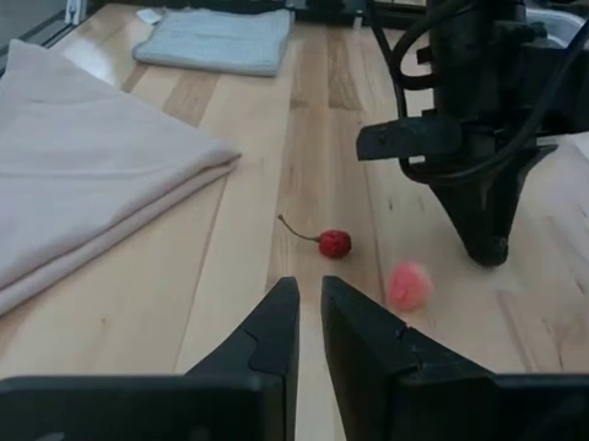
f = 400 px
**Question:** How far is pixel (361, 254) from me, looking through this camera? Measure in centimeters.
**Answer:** 28.6

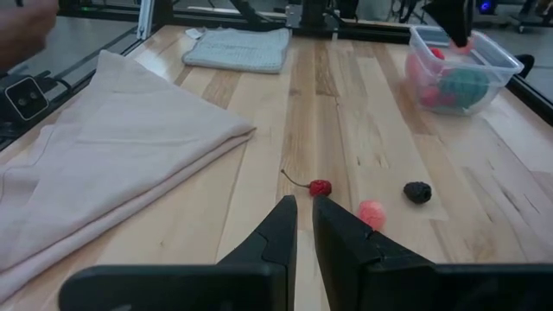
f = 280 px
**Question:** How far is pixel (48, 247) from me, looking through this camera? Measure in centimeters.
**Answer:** 21.9

